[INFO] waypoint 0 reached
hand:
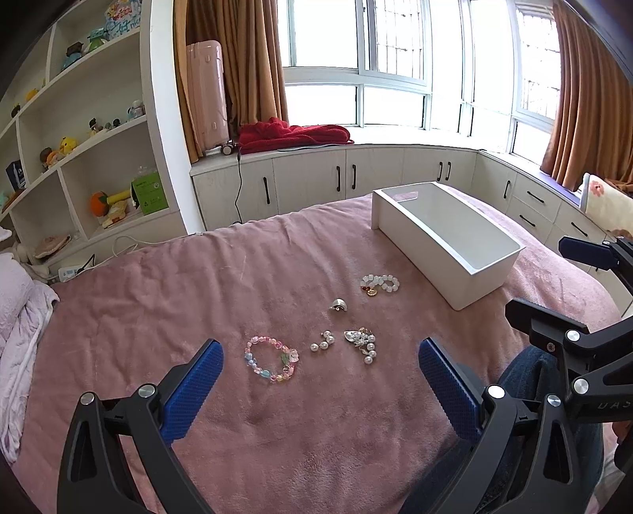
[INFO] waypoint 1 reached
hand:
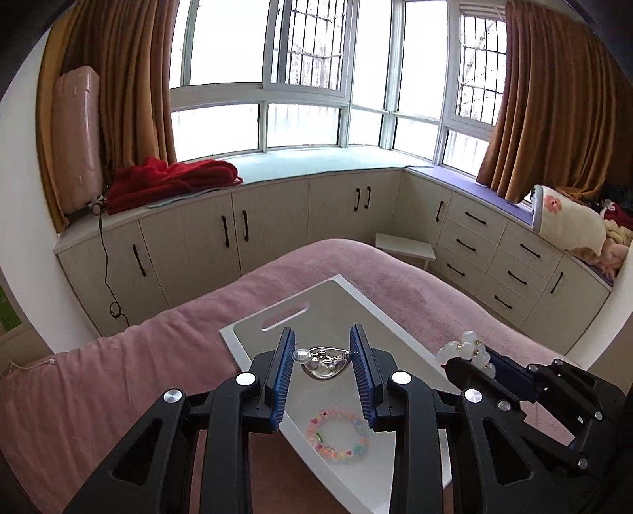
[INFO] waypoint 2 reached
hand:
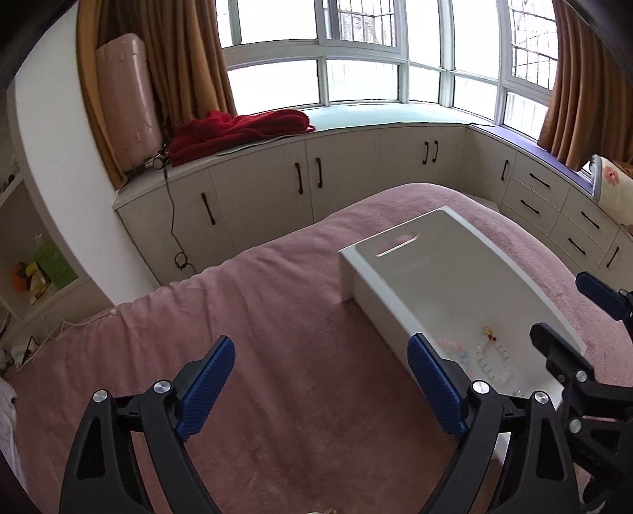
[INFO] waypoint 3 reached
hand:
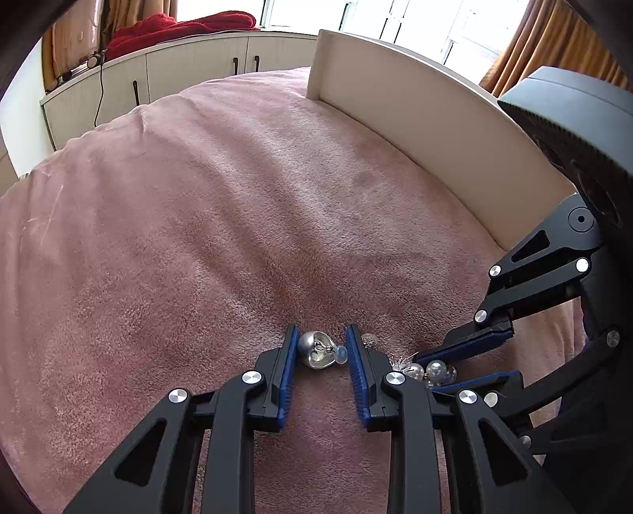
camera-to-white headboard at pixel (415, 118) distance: 177 mm
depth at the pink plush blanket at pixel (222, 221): 132 mm
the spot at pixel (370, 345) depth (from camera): 113 mm
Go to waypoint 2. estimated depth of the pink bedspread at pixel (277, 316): 331 mm
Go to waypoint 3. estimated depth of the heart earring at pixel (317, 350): 105 mm
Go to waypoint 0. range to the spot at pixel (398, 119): 1627 mm
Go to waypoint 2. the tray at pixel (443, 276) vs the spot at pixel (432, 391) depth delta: 264 mm
